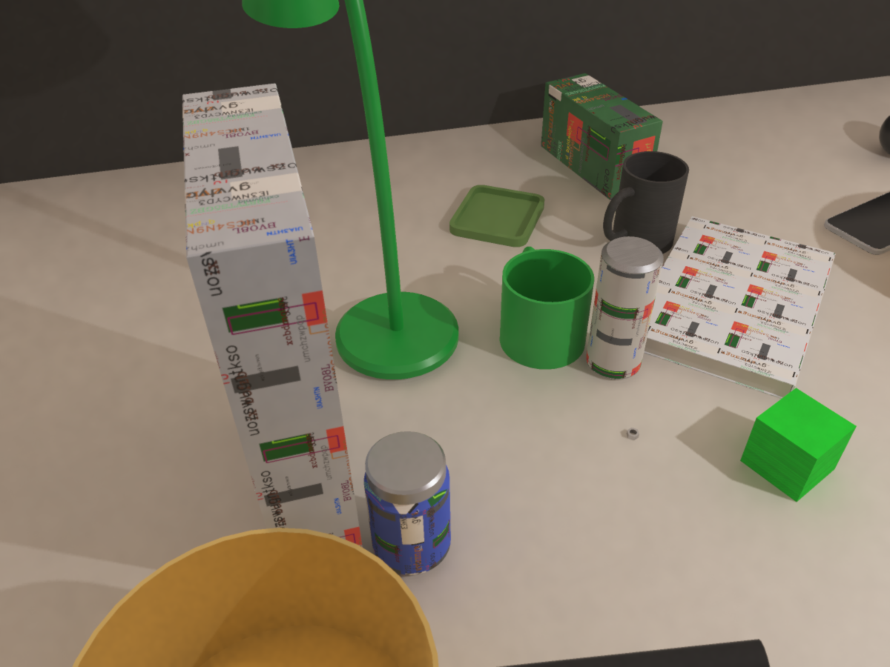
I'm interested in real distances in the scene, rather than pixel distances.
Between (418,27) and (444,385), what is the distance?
0.549 metres

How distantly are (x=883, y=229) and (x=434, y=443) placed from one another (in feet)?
2.195

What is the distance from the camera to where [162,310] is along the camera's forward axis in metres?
0.820

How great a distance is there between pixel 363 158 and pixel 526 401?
0.510 metres

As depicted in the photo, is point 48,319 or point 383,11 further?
point 383,11

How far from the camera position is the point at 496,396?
717mm

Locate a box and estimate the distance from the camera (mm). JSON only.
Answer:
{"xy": [266, 307], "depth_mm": 396}

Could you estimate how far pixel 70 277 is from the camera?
86.8 centimetres

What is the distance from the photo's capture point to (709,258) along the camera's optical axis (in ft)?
2.758

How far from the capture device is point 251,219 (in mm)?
388

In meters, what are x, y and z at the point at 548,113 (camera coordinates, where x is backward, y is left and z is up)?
(-1.039, -0.141, 0.301)

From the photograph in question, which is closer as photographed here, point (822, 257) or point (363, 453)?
point (363, 453)

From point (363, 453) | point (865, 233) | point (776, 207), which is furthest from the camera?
point (776, 207)

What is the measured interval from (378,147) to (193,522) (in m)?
0.343

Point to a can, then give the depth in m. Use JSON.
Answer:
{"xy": [623, 306], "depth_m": 0.667}

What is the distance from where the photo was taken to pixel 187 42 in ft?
3.178

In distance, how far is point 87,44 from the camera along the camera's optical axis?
944 mm

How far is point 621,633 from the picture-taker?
54.0 centimetres

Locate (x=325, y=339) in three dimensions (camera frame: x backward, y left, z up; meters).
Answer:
(-0.421, 0.066, -0.003)
